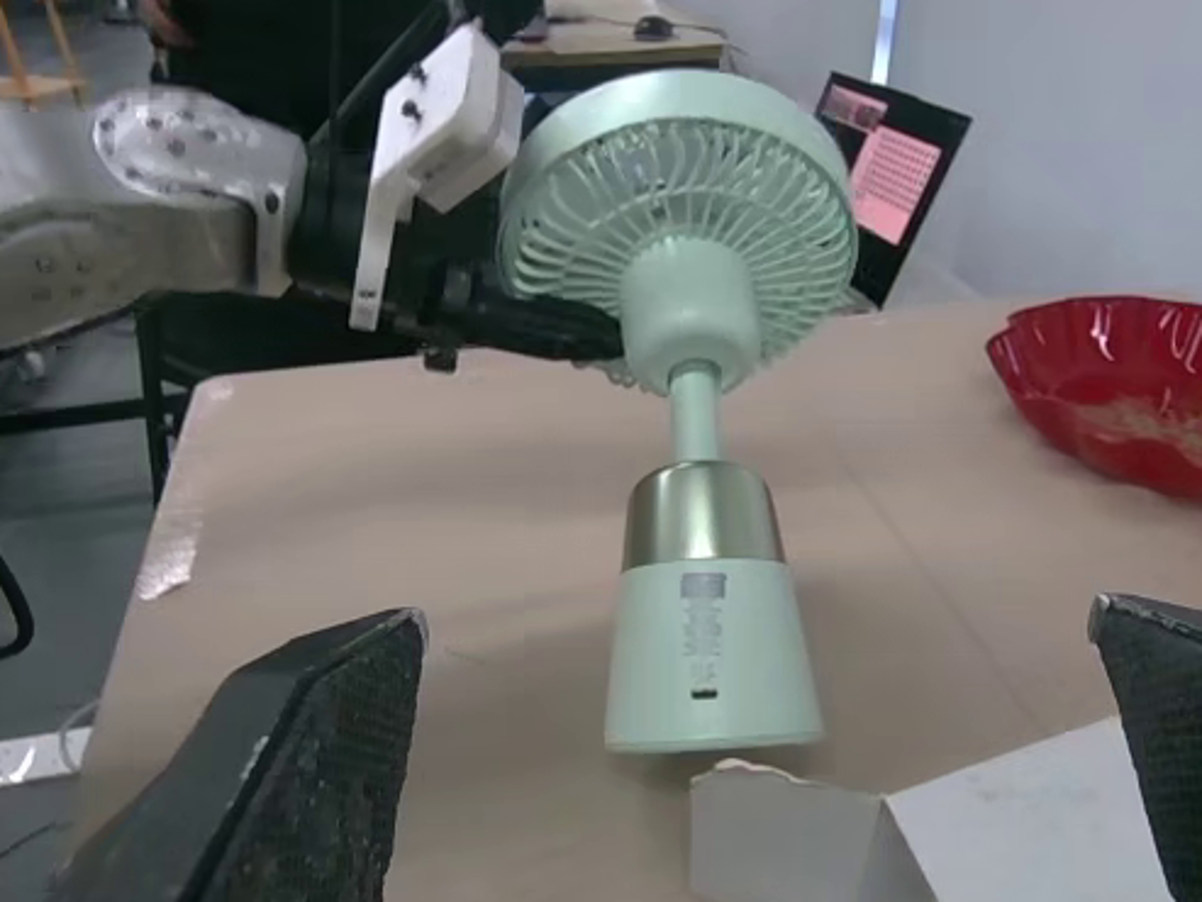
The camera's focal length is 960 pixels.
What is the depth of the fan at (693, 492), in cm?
32.8
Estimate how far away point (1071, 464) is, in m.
0.57
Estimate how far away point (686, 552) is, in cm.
34.6
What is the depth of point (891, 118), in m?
1.00
